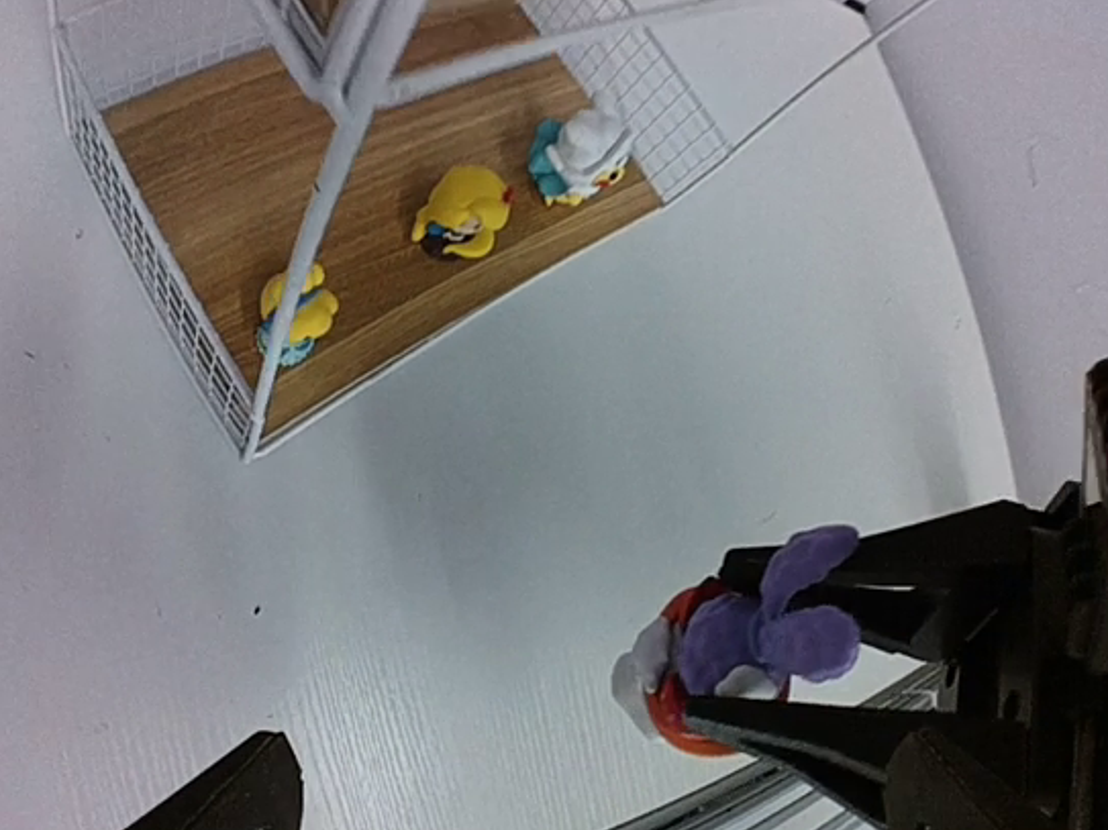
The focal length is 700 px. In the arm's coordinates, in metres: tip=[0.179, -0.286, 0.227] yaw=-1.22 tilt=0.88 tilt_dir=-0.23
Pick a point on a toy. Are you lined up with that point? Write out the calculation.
Toy: at (468, 206)
Going straight down, the gripper lands at: (308, 657)
Error right in the image ≈ 0.040 m
Error up in the image ≈ 0.197 m
Image right, in the arm's axes = (cos(yaw), sin(yaw)) = (cos(-1.22), sin(-1.22)) = (0.344, -0.939)
Image up, in the arm's axes = (-sin(yaw), cos(yaw)) = (0.939, 0.344)
Move = error right × image right + error up × image up = 0.040 × (0.344, -0.939) + 0.197 × (0.939, 0.344) = (0.199, 0.030) m
New position = tip + move = (0.179, -0.286) + (0.199, 0.030) = (0.378, -0.256) m
Length of the move = √(0.199² + 0.030²) = 0.201 m
Lined up (within 0.02 m)? 0.201 ≥ 0.02, so no
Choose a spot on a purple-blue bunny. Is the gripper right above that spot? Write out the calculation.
Purple-blue bunny: at (735, 631)
Going straight down, the gripper lands at: (308, 657)
Error right in the image ≈ 0.069 m
Error up in the image ≈ 0.020 m
Image right, in the arm's axes = (cos(yaw), sin(yaw)) = (cos(-1.22), sin(-1.22)) = (0.344, -0.939)
Image up, in the arm's axes = (-sin(yaw), cos(yaw)) = (0.939, 0.344)
Move = error right × image right + error up × image up = 0.069 × (0.344, -0.939) + 0.020 × (0.939, 0.344) = (0.043, -0.058) m
New position = tip + move = (0.179, -0.286) + (0.043, -0.058) = (0.222, -0.344) m
Length of the move = √(0.043² + (-0.058)²) = 0.072 m
Lined up (within 0.02 m)? 0.072 ≥ 0.02, so no
